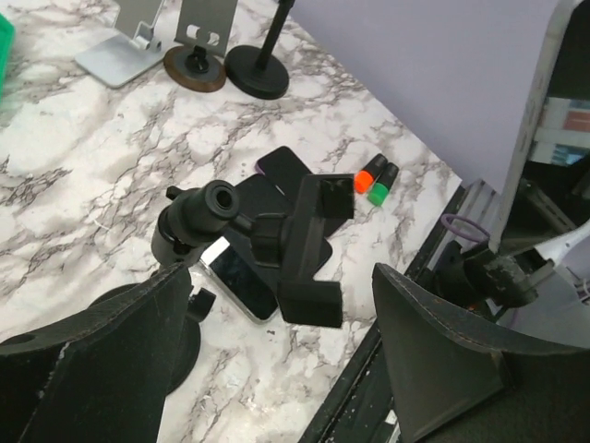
**Question:** Guess how far pixel (176, 317) is from the lens. Use centimeters. Digits only.
**Answer:** 13.1

**Question:** Checking: how far is pixel (568, 266) from my camera right now (centimeters)? Digits only.
**Answer:** 70.2

**Question:** Pixel (474, 419): less than 5cm from camera? (yes/no)
**Answer:** No

**Question:** Distance of pixel (456, 239) from the lens (centimeters)? Digits only.
**Answer:** 62.2

**Question:** What's the camera's distance to pixel (575, 326) (centimeters)? Digits only.
**Answer:** 64.2

**Question:** What's the distance to pixel (553, 126) from the camera position (centimeters)? Digits only.
**Answer:** 15.9

**Question:** Estimate the distance from the camera to pixel (445, 317). Use centimeters. Digits only.
**Answer:** 8.7

